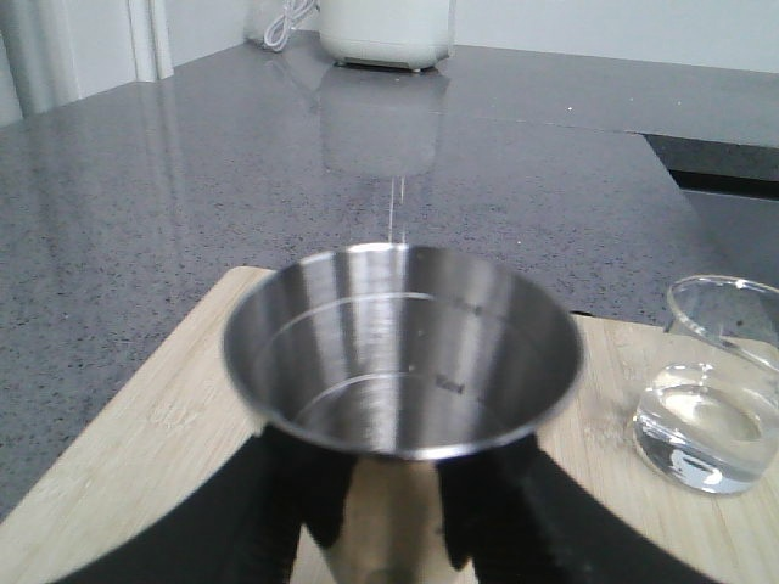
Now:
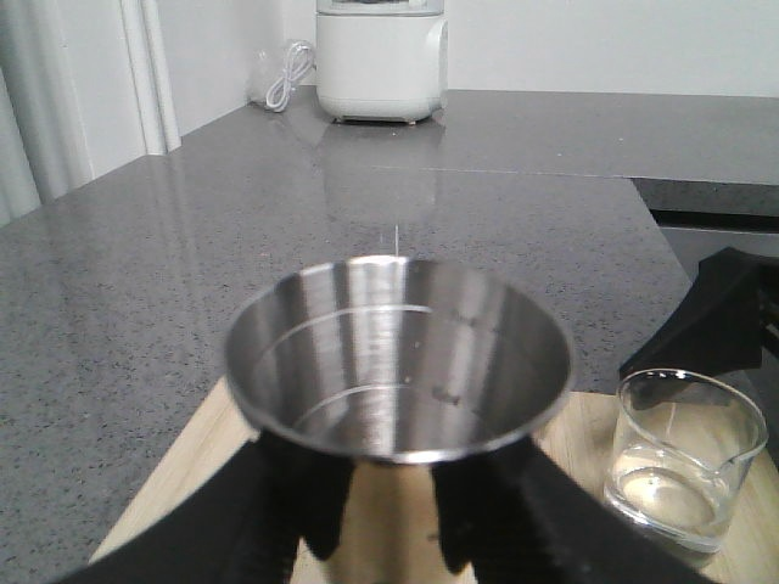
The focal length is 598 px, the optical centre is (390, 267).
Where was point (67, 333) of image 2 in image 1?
[47, 238]
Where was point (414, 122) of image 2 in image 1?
[418, 70]
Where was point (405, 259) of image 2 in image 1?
moved
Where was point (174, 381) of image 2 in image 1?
[163, 289]
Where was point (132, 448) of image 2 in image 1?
[115, 350]
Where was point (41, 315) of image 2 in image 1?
[19, 220]
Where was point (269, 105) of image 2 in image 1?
[267, 43]
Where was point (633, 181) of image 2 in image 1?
[646, 137]
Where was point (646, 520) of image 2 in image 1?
[683, 439]
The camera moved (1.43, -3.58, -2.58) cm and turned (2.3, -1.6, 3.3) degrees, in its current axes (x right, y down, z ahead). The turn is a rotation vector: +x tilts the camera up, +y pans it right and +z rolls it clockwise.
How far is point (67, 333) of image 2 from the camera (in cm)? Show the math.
Match in image 1: (47, 238)
Lens distortion: small
Corrected for the turn = (47, 238) rotated by (-2.3, 1.6, -3.3) degrees = (69, 281)
Disparity in y = 281 - 333 = -52 px
Pixels from centre = 281 - 267 = 14 px
Depth = (focal length * move down - pixels from centre * move ahead) / disparity = (598 * (-3.58) - 14 * (-2.58)) / (-52) = (-2140.84 - (-36.12)) / (-52) = -2104.72 / (-52) = 40.5 cm
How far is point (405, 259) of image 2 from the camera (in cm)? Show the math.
Match in image 1: it moved, so can't triangulate
Depth ~ 11.5 cm
